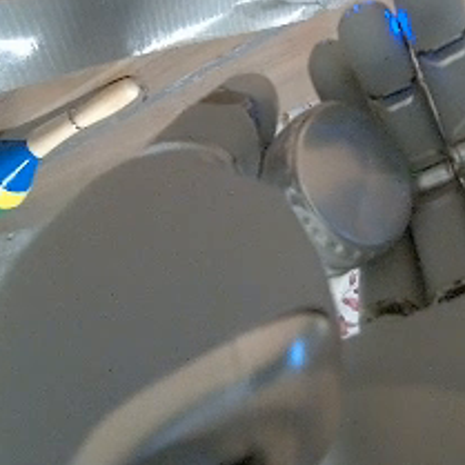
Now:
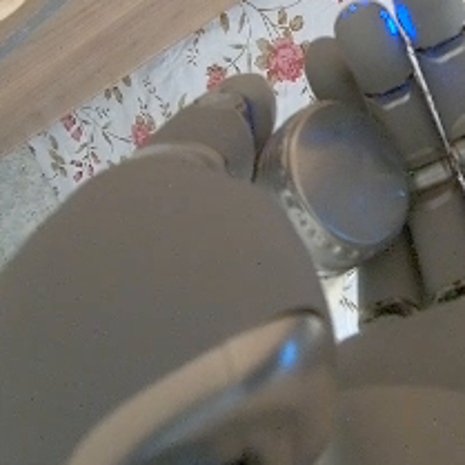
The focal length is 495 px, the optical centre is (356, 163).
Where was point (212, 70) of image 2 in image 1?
hidden
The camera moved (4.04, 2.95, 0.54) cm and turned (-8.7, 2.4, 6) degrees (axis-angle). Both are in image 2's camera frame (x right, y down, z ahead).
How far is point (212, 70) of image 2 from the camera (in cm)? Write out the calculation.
In image 1: hidden, so can't triangulate
Estimated depth ≈ 71.6 cm
